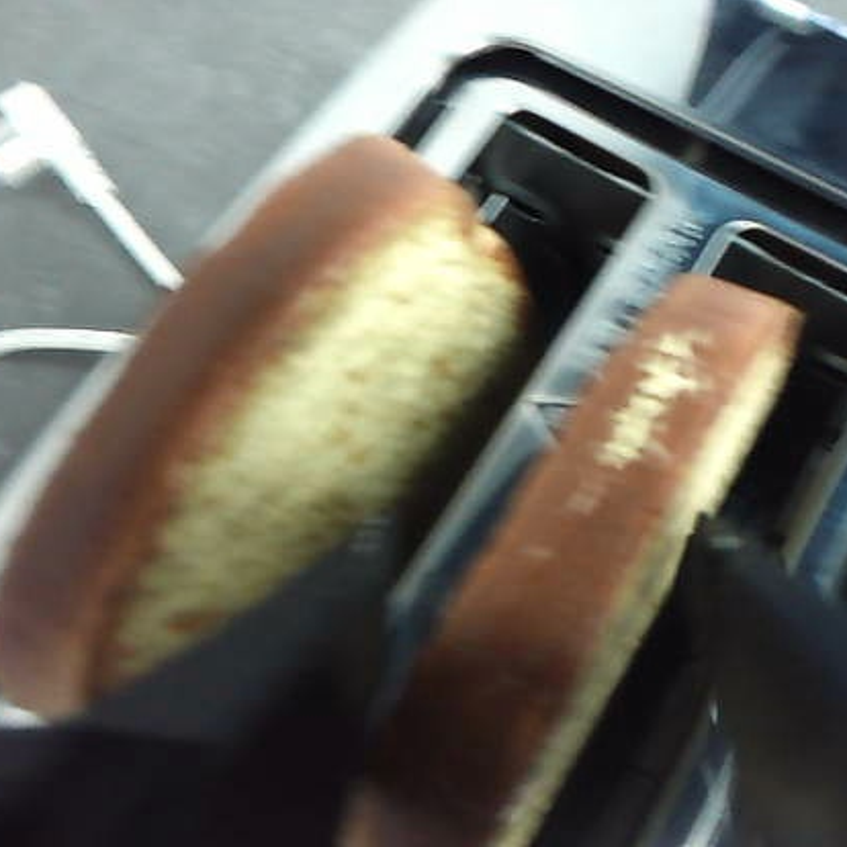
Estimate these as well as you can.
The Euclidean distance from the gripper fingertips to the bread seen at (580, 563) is 1.7 centimetres.
